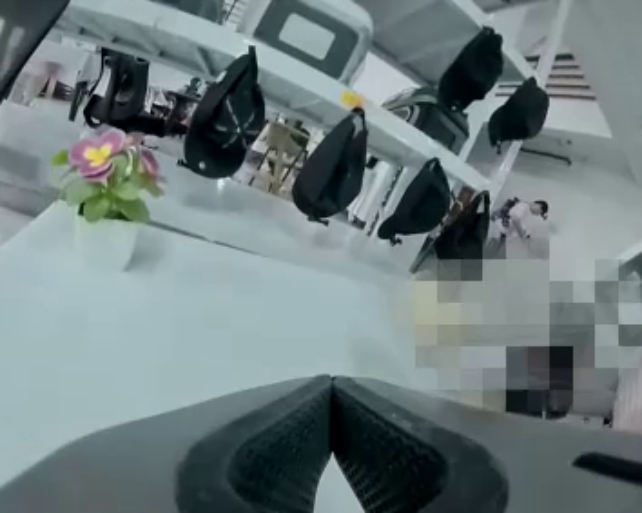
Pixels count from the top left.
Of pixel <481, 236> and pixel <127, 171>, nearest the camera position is pixel <127, 171>.
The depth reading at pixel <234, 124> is 0.47 m.
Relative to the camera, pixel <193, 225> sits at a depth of 0.58 m.
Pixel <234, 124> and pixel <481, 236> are 0.78 m apart.
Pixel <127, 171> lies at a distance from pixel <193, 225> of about 0.37 m.
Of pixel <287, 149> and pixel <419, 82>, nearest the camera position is pixel <419, 82>.
